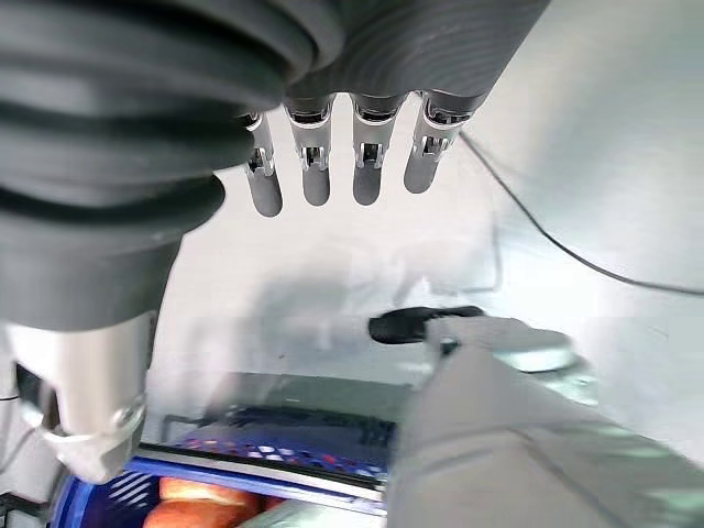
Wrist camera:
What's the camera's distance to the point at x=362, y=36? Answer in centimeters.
6.4 cm

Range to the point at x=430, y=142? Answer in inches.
5.6 in

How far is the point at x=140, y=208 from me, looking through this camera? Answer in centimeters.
5.3 cm

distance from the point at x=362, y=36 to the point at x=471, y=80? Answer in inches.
1.2 in

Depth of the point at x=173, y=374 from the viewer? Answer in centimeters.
79.3 cm

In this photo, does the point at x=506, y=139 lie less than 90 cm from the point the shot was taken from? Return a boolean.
true

